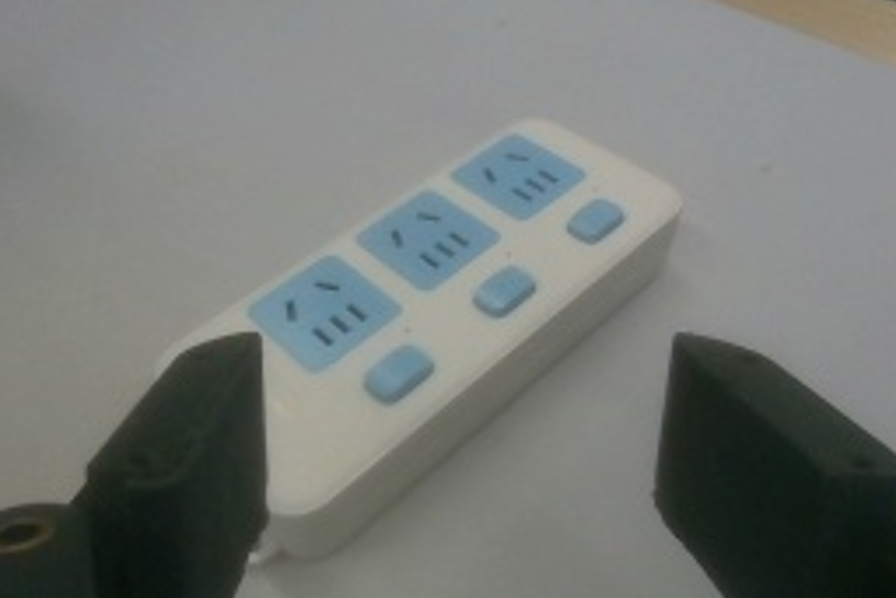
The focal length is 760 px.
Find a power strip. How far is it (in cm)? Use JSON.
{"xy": [428, 312], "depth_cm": 22.1}
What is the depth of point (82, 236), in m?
0.296
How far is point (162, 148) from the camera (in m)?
0.327
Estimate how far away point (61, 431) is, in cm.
23.9
